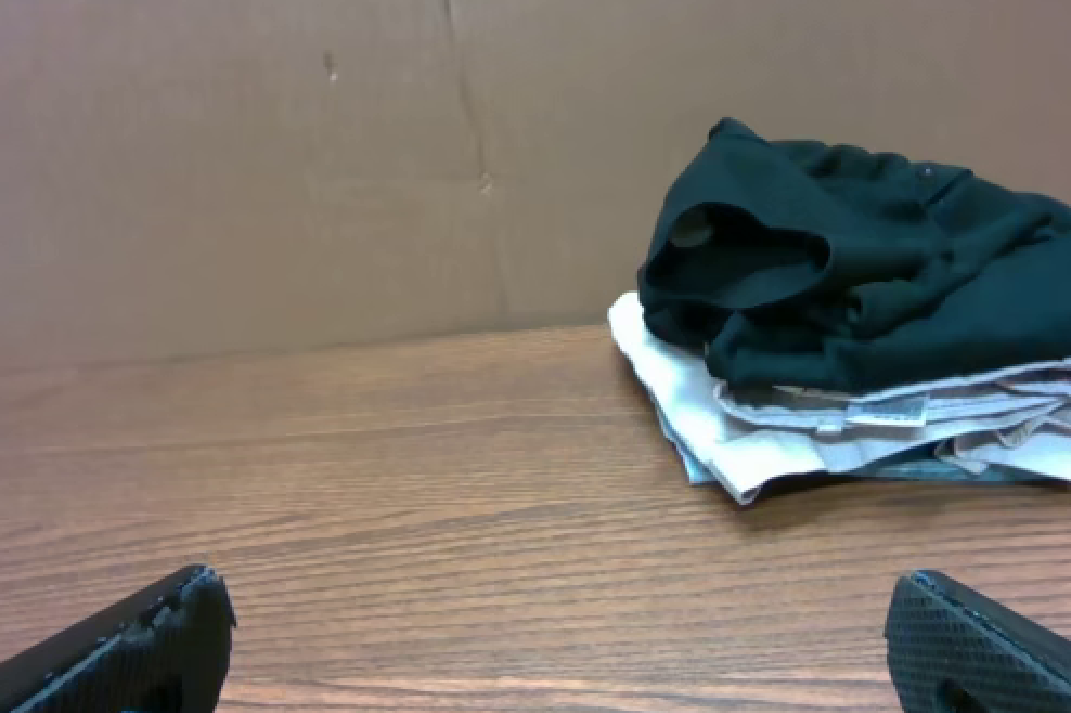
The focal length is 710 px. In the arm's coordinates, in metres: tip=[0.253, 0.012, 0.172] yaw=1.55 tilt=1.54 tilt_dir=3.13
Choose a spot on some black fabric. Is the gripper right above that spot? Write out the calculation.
Black fabric: at (855, 271)
Spot straight below the gripper: below the picture
Gap right in the picture ≈ 0.136 m
Gap up in the picture ≈ 0.253 m
Picture right, in the arm's axes = (cos(yaw), sin(yaw)) = (cos(1.55), sin(1.55)) = (0.021, 1.000)
Picture up, in the arm's axes = (-sin(yaw), cos(yaw)) = (-1.000, 0.021)
Move = gap right × picture right + gap up × picture up = 0.136 × (0.021, 1.000) + 0.253 × (-1.000, 0.021) = (-0.250, 0.141) m
Goal = tip + move = (0.253, 0.012) + (-0.250, 0.141) = (0.003, 0.153) m
Length of the move = √((-0.250)² + 0.141²) = 0.287 m
Lined up (within 0.02 m)? 0.287 ≥ 0.02, so no
